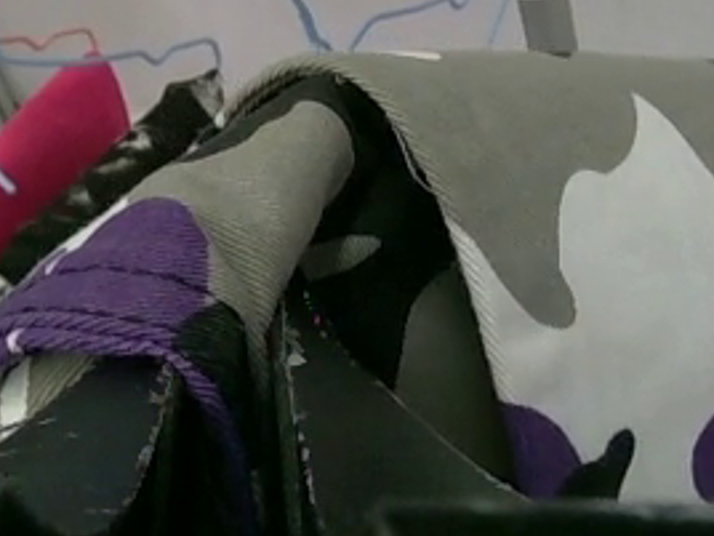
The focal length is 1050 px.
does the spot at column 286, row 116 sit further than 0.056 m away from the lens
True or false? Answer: True.
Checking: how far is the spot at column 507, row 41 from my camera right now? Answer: About 0.899 m.
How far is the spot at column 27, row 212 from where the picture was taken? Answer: About 0.742 m.
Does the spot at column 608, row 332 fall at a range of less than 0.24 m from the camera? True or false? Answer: True.
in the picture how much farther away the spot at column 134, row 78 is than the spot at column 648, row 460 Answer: About 0.999 m.
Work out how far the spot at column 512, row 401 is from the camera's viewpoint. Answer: About 0.144 m.
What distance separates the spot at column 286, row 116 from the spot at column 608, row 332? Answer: About 0.059 m.
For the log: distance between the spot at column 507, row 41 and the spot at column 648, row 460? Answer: About 0.784 m.
